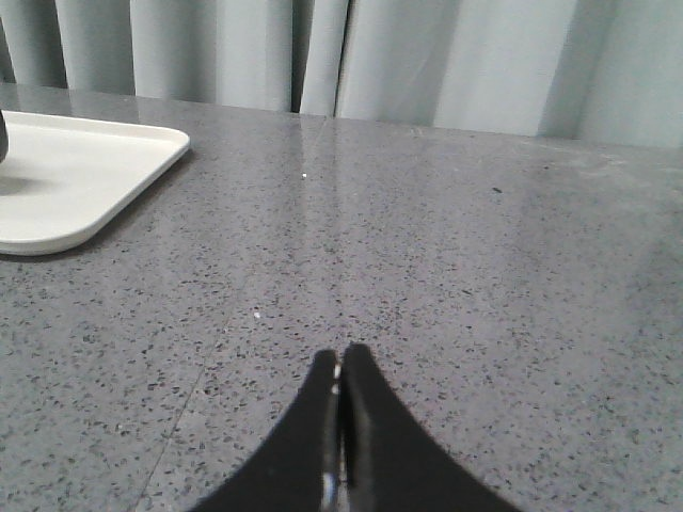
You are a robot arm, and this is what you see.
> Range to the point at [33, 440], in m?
0.19 metres
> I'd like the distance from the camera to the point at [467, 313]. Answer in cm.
27 centimetres
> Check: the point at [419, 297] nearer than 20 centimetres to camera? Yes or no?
no
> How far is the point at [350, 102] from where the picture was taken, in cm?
60 centimetres
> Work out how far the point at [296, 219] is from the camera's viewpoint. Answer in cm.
36 centimetres
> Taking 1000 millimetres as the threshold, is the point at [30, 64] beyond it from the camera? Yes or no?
no
